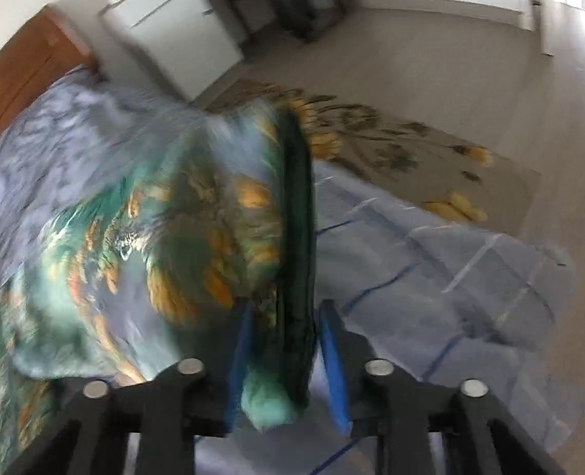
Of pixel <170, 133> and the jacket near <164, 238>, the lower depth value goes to the jacket near <164, 238>.
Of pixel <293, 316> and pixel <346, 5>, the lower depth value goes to pixel <293, 316>.
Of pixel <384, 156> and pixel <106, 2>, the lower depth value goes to pixel <384, 156>.
